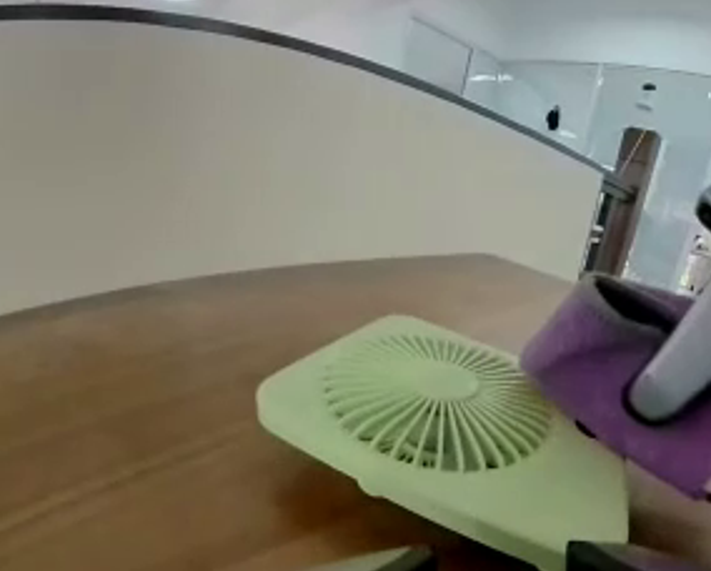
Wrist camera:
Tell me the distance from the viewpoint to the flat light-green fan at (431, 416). Approx. 14.2 cm.
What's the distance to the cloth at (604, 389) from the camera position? Approx. 13.3 cm.
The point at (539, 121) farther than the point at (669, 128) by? Approx. 107.2 cm.
